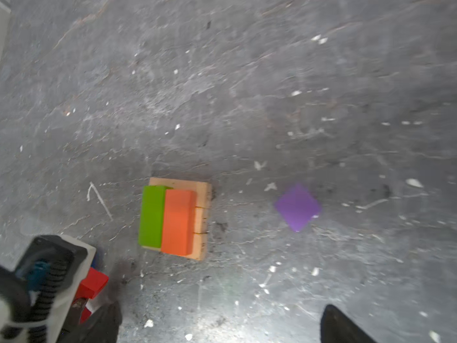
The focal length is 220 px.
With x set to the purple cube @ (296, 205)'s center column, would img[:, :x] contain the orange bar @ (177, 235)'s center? Yes.
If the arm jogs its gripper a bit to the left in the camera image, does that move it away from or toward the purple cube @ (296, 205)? Away from.
